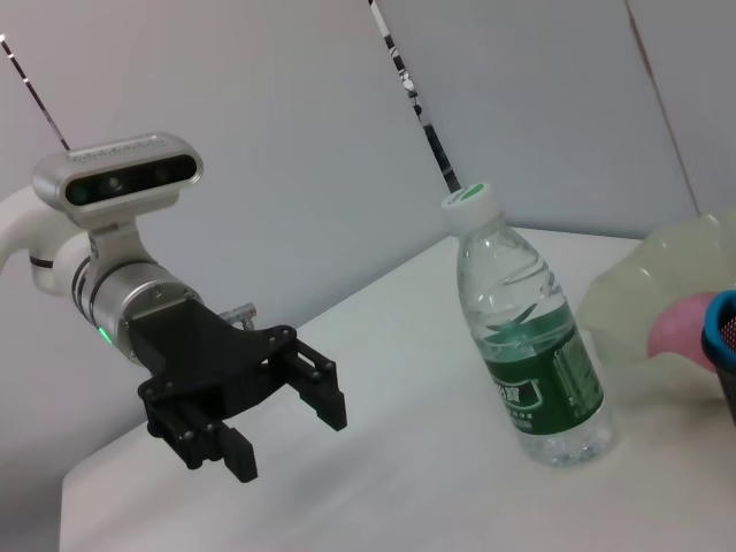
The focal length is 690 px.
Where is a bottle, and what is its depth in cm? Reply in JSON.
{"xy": [533, 344], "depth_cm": 40.0}
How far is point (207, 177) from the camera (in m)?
0.863
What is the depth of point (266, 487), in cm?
57.7
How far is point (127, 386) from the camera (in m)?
0.861
